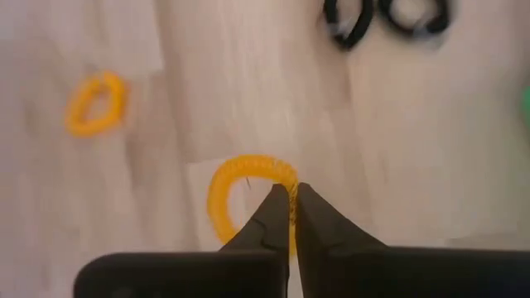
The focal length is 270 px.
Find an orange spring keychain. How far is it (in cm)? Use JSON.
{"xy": [84, 127], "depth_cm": 22.8}
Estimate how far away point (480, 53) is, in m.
0.185
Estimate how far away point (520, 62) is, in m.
0.181
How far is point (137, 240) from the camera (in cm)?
22.2
